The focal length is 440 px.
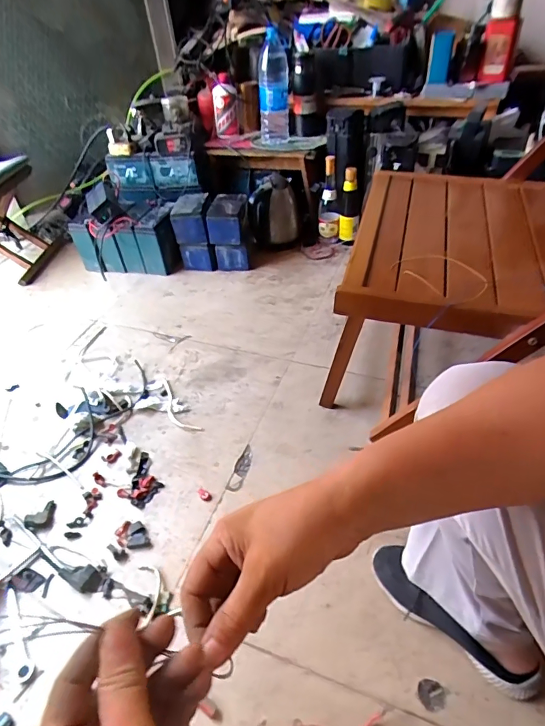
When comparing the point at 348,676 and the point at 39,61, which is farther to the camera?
the point at 39,61

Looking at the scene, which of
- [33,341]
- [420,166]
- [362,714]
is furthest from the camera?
[420,166]

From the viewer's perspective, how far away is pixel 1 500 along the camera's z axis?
0.862 metres

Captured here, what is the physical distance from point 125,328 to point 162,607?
30.23 inches

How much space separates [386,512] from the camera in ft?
0.912

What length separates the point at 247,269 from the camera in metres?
1.399

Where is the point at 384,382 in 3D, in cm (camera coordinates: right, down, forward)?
(26.4, 4.6, 103.6)

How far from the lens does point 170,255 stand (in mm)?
1391

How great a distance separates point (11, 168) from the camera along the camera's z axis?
4.677ft

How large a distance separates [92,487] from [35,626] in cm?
24.3

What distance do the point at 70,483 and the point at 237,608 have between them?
0.730 meters

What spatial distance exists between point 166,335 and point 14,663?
764mm

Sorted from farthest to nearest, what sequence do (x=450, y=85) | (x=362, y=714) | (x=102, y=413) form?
(x=450, y=85), (x=102, y=413), (x=362, y=714)

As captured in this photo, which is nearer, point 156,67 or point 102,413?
point 102,413

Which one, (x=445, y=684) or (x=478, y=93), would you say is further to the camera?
(x=478, y=93)

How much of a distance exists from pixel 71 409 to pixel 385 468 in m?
0.907

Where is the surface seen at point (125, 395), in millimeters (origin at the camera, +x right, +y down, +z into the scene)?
(-344, 76, 1028)

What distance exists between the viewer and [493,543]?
367mm

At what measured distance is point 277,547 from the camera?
0.257 meters

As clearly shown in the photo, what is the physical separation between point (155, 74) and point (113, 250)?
63.9 cm

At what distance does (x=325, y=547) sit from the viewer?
0.262 metres

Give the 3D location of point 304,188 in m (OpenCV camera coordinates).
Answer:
(0.107, -0.586, 1.471)

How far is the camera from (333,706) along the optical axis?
1.946 feet
